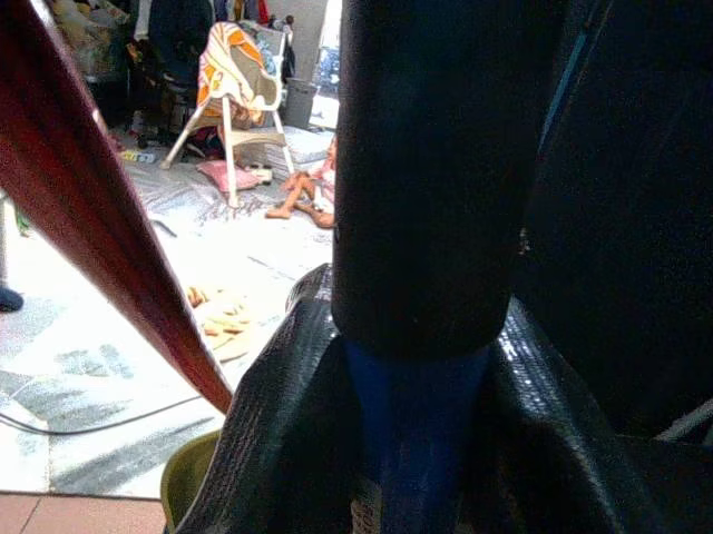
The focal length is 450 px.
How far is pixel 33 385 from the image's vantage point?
3.378 feet

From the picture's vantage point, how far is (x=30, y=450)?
89.7cm

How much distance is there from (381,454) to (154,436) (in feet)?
3.532

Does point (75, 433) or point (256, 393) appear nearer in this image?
point (256, 393)

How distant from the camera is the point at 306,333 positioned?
64mm

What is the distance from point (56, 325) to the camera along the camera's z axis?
1218 mm

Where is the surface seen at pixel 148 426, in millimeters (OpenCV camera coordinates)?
(-459, 365, 1002)

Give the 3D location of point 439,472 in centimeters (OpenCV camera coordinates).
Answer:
(1.2, 3.1, 6.6)

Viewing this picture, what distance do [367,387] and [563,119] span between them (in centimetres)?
61.2

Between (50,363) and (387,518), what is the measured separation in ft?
4.206

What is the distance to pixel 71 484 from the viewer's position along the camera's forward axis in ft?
2.813

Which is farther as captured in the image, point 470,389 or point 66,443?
point 66,443

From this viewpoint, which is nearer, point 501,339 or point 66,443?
point 501,339

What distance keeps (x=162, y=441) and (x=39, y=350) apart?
0.430 metres

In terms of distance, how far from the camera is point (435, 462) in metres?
0.065

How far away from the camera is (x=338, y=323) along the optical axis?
0.063m

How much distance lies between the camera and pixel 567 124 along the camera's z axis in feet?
1.908

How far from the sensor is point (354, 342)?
61 millimetres

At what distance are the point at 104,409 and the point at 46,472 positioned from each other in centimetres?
16.5

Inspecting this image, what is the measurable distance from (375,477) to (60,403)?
3.862ft

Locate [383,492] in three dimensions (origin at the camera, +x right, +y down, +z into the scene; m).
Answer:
(0.004, 0.035, 0.069)
